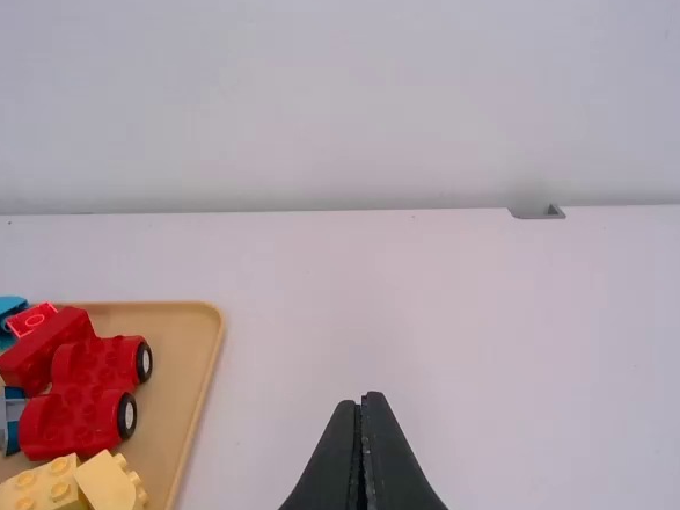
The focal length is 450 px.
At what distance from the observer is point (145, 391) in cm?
33.5

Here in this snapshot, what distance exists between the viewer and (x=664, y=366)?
34.3cm

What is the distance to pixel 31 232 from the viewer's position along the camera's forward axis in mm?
537

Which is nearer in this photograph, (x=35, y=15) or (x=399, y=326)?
(x=399, y=326)

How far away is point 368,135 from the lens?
0.545m

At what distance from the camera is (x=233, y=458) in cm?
29.3

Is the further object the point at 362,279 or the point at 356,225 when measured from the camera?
the point at 356,225

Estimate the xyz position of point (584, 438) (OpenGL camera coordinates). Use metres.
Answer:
(0.164, -0.124, -0.294)

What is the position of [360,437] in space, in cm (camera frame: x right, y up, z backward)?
(0.3, -3.0, -7.3)

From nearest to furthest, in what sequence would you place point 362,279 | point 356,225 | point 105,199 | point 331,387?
point 331,387 → point 362,279 → point 356,225 → point 105,199

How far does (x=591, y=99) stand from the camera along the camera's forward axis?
520 millimetres

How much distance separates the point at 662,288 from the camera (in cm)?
42.5

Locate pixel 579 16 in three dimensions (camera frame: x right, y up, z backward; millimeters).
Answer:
(258, 256, -473)

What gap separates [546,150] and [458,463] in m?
0.419

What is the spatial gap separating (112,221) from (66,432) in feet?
1.067

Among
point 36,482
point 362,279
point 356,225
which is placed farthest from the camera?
point 356,225

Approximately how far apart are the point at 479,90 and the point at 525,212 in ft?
0.592

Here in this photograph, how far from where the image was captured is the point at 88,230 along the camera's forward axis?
537mm

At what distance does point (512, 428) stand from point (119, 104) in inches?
20.30

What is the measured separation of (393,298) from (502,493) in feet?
0.632

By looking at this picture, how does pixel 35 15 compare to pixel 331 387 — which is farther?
pixel 35 15

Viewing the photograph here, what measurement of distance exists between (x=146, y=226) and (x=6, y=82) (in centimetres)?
20.7

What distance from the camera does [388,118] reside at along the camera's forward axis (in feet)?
1.752
